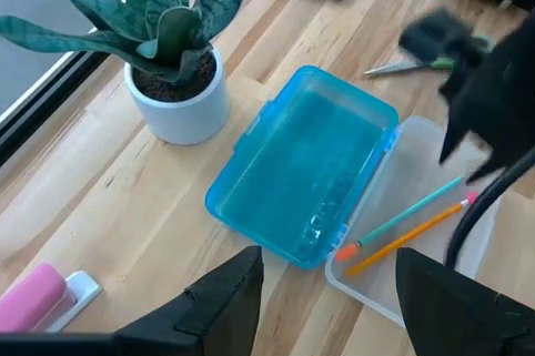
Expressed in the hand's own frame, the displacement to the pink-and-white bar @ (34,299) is 21.4 cm left, 10.5 cm down and 13.0 cm forward.
